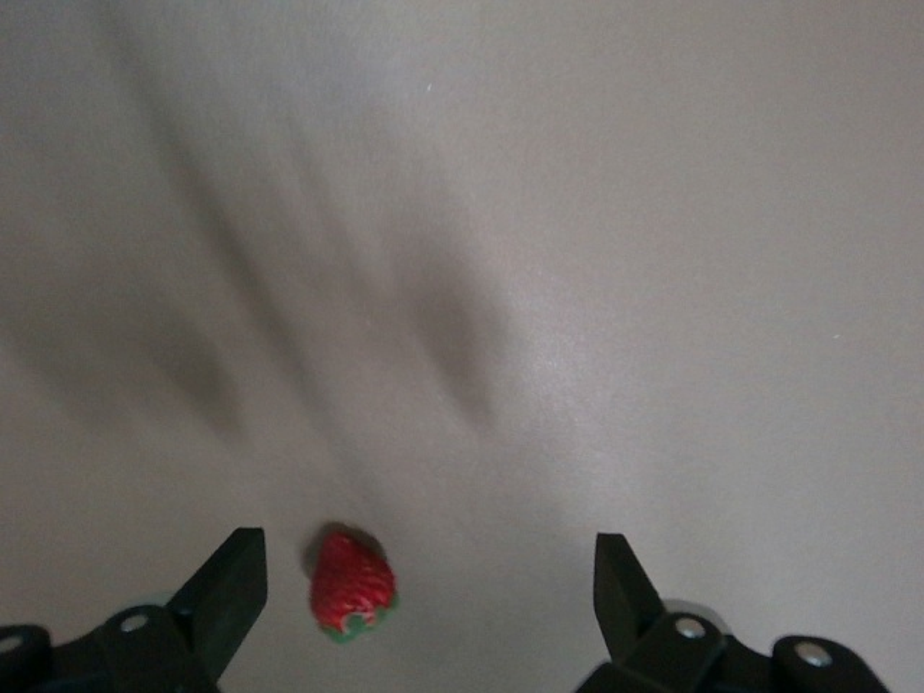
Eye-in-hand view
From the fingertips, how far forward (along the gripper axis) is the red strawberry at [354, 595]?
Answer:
2.8 centimetres
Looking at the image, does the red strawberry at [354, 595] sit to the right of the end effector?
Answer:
no
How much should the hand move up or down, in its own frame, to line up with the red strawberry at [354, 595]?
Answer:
down: 2.5 centimetres
